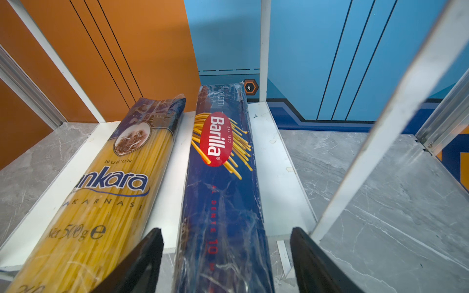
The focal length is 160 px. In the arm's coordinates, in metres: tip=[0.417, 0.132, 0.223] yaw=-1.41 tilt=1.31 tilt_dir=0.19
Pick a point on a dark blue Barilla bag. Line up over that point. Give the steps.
Dark blue Barilla bag: at (220, 177)
Spot straight below the gripper: (231, 239)
Error right in the picture ≈ -0.008 m
Error up in the picture ≈ 0.042 m
Picture right, in the arm's axes = (cos(yaw), sin(yaw)) = (cos(-1.41), sin(-1.41)) = (0.160, -0.987)
Picture up, in the arm's axes = (-sin(yaw), cos(yaw)) = (0.987, 0.160)
Move = error right × picture right + error up × picture up = -0.008 × (0.160, -0.987) + 0.042 × (0.987, 0.160) = (0.040, 0.015) m
Goal = tip + move = (0.417, 0.132) + (0.040, 0.015) = (0.457, 0.147) m
Length of the move = √(0.040² + 0.015²) = 0.043 m
Lined up before moving (within 0.02 m)? 0.043 ≥ 0.02, so no
